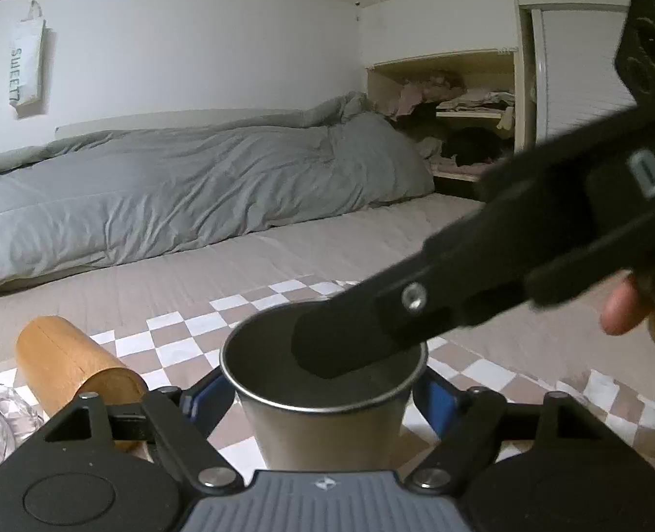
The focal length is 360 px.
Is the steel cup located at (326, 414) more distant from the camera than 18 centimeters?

Nope

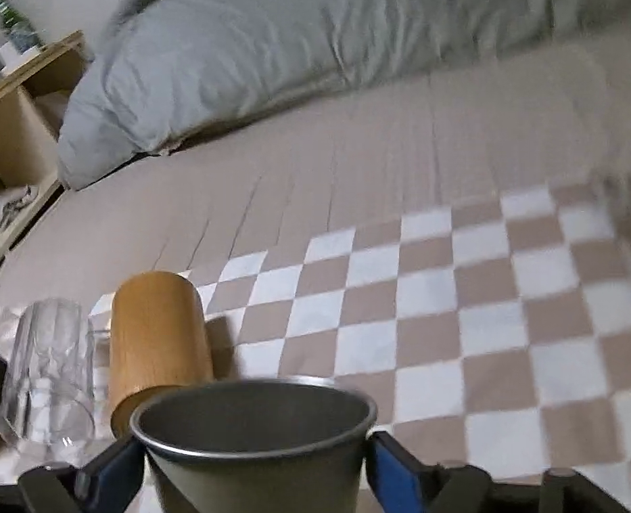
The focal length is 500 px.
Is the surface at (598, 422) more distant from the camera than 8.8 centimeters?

Yep

